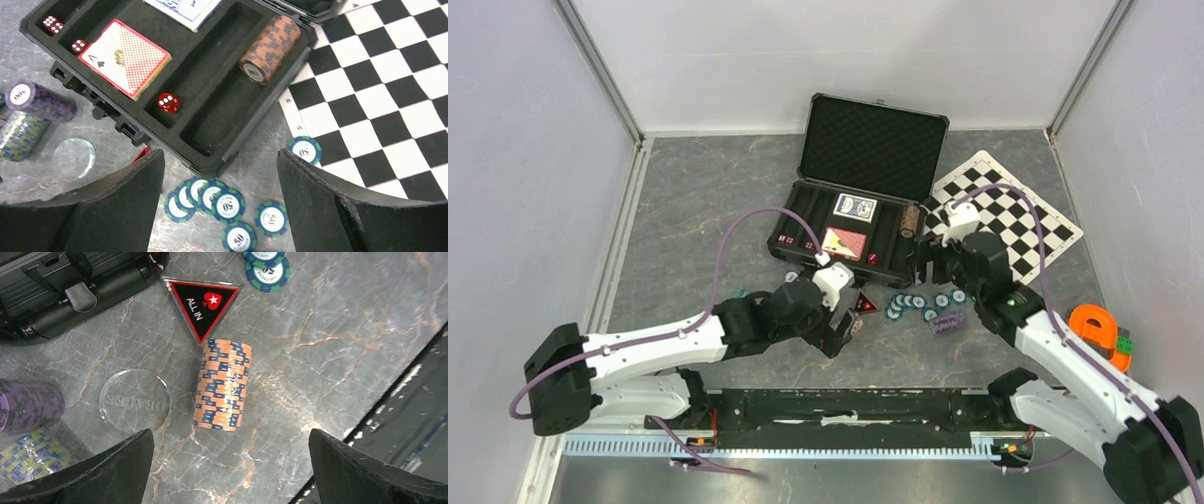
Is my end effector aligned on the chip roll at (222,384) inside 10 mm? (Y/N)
N

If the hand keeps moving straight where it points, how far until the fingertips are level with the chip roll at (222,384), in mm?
57 mm

